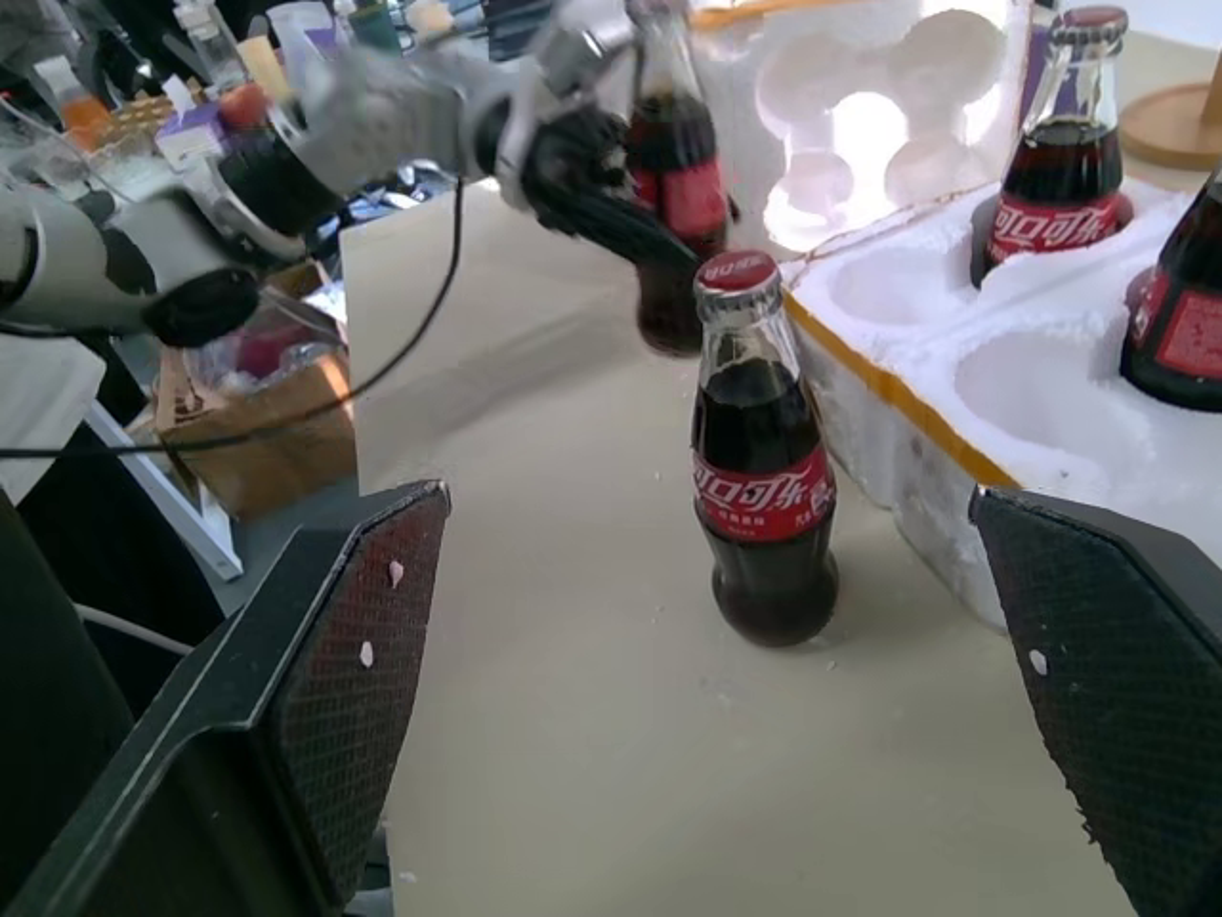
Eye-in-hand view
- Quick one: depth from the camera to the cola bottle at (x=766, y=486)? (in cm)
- ~27.0 cm.
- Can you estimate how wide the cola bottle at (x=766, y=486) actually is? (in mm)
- ~47 mm.
